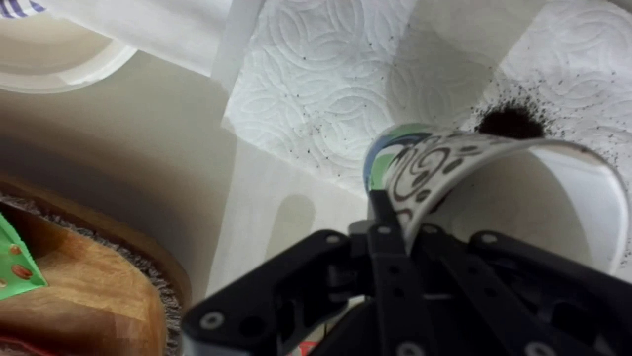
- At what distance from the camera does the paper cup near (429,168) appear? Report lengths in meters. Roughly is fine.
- 0.14 meters
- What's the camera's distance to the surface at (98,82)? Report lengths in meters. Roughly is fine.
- 0.25 meters
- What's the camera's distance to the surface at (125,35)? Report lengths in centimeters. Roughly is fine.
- 21 centimeters
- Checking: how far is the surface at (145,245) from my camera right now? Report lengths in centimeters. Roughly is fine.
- 24 centimeters
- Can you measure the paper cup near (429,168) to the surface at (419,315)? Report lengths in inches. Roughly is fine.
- 3 inches
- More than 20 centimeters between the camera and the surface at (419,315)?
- no
